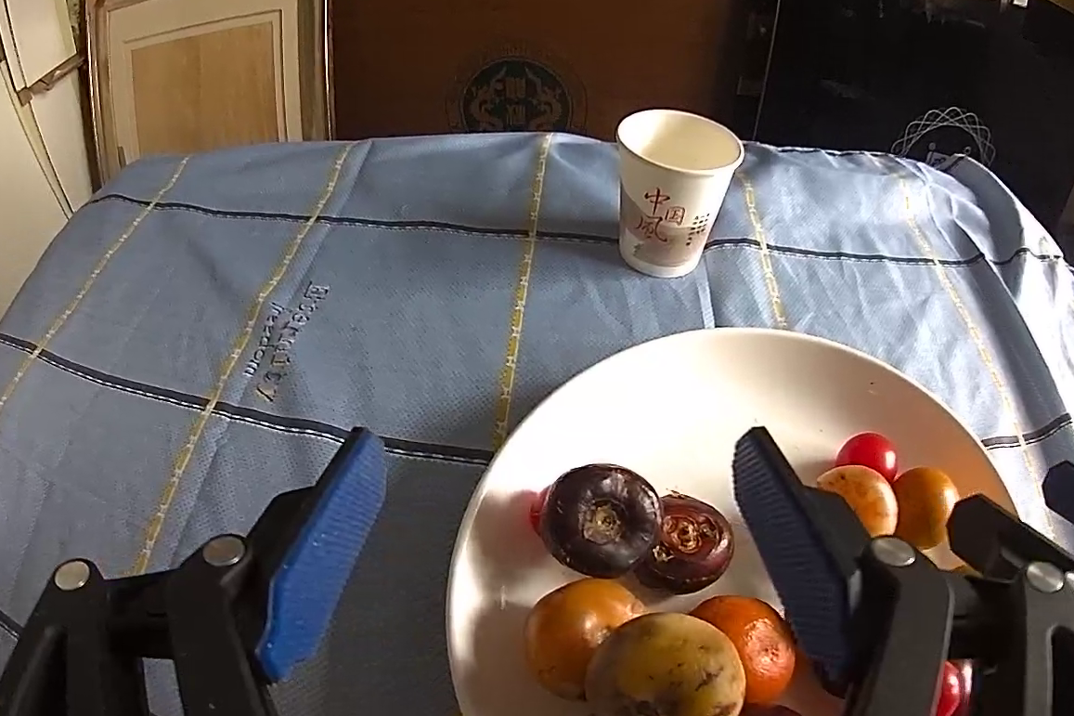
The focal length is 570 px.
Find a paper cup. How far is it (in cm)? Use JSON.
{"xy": [666, 205], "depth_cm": 31.0}
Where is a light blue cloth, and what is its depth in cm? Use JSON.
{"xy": [187, 356], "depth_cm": 28.0}
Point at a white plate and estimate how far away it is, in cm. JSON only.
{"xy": [666, 410], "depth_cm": 25.5}
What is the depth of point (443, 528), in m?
0.227
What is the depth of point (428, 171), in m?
0.414
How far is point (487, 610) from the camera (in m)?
0.179
